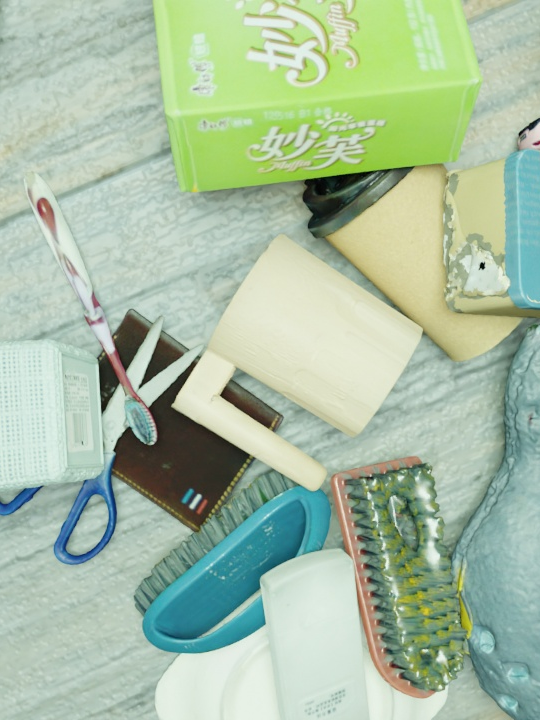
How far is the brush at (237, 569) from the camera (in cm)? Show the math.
Opposite edges: (153, 645), (323, 492)
Actual size across the line of sight ≈ 14.2 cm
Apparent size = √((323 - 153)² + (645 - 492)²) = 229 px
Focal length ≈ 920 px
Distance = focal length · actual size / apparent size = 920 · 14.2 / 229 = 57.0 cm
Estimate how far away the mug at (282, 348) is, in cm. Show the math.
Opposite edges: (350, 279), (238, 448)
Actual size across the line of sight ≈ 12.2 cm
Apparent size = √((350 - 238)² + (448 - 279)²) = 203 px
Distance = focal length · actual size / apparent size = 920 · 12.2 / 203 = 55.3 cm
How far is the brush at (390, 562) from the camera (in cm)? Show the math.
Opposite edges: (375, 464), (430, 696)
Actual size across the line of sight ≈ 14.9 cm
Apparent size = √((430 - 375)² + (696 - 464)²) = 238 px
Distance = focal length · actual size / apparent size = 920 · 14.9 / 238 = 57.6 cm
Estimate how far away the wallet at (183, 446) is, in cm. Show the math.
Opposite edges: (98, 355), (250, 464)
Actual size across the line of sight ≈ 12.1 cm
Apparent size = √((250 - 98)² + (464 - 355)²) = 187 px
Distance = focal length · actual size / apparent size = 920 · 12.1 / 187 = 59.5 cm
